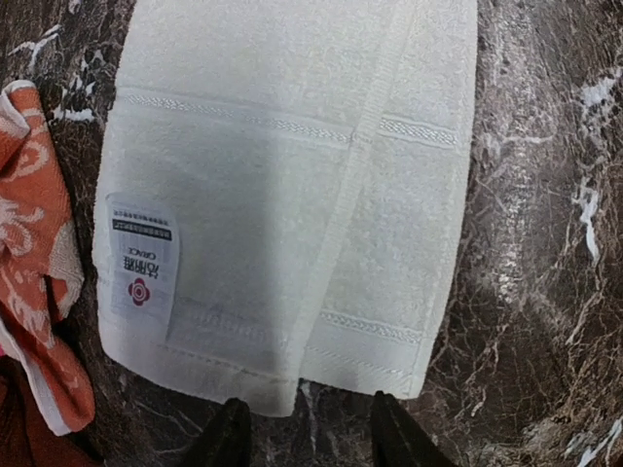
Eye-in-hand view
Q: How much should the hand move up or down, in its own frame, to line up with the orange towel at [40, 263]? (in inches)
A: Up 1.0 in
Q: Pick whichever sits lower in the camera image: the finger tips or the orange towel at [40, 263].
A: The finger tips
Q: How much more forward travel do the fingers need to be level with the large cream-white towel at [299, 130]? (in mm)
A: Approximately 49 mm
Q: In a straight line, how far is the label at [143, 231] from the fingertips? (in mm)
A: Approximately 86 mm
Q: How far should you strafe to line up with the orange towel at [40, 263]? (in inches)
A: Left 5.0 in
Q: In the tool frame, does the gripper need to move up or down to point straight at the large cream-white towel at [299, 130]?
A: Up
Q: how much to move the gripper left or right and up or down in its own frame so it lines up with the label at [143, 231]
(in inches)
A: Left 2.4 in / up 1.6 in
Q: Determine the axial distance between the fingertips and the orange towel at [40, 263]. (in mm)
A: Approximately 44 mm
